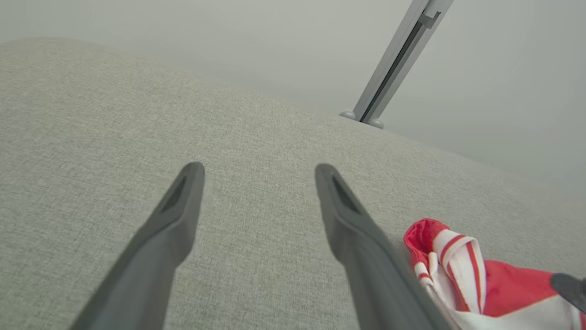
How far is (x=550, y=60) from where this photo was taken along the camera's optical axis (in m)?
0.643

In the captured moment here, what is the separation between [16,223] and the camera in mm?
169

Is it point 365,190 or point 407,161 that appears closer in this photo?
point 365,190

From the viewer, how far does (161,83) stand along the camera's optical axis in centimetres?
34.8

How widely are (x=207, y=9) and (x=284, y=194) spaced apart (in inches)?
20.43

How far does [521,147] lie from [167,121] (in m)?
0.855

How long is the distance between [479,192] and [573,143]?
2.004 ft

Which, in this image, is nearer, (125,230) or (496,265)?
(125,230)

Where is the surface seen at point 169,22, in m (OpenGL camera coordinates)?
(-0.269, 0.313, -0.616)

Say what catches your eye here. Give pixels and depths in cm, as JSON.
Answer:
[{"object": "garment", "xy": [497, 289], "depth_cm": 22.8}]

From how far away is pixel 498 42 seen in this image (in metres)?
0.627

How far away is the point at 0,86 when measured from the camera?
0.847 ft

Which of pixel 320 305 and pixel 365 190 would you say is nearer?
pixel 320 305

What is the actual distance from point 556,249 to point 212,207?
36.6 centimetres

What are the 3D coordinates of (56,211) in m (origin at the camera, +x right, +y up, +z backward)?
(-0.154, -0.031, -0.183)

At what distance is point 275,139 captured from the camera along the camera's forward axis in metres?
0.321

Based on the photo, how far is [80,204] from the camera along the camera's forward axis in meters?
0.192

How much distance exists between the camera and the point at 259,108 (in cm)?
37.4
